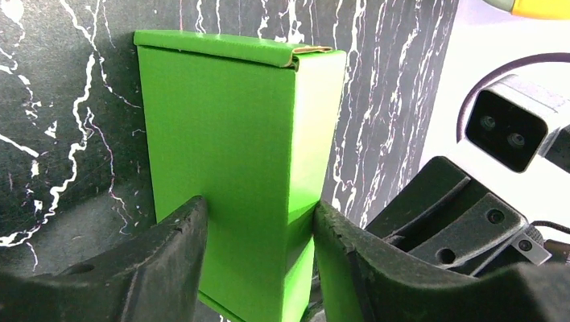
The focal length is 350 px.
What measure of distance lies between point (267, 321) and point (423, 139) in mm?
611

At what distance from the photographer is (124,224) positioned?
16.2 centimetres

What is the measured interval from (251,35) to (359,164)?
252mm

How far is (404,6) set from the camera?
0.393 meters

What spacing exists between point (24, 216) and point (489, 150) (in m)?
0.241

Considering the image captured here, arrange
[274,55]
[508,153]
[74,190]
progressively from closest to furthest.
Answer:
[274,55] < [74,190] < [508,153]

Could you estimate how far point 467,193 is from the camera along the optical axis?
0.660 feet

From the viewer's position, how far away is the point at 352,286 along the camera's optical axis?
3.13 inches

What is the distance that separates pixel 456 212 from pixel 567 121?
7.0 cm

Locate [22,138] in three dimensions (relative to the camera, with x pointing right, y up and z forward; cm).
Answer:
(-9.2, 0.8, 11.6)

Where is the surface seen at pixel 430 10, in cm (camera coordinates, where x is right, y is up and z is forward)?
(19.6, 20.4, 48.1)

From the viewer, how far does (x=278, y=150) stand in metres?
0.117

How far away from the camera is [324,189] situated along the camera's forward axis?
0.349 m

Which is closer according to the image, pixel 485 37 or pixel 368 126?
pixel 368 126

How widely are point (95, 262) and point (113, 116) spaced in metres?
0.084

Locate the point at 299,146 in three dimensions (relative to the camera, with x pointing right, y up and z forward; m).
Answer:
(0.005, 0.005, 0.117)

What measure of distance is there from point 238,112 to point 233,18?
87mm

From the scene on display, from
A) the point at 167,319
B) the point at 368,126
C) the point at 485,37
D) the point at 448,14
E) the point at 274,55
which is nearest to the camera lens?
the point at 167,319

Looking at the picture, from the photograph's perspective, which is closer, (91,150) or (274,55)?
(274,55)

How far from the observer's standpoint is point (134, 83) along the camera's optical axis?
14.6 cm

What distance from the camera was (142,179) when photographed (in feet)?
0.538

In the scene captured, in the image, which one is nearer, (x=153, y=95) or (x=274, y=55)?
(x=274, y=55)

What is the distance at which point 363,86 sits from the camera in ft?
1.174
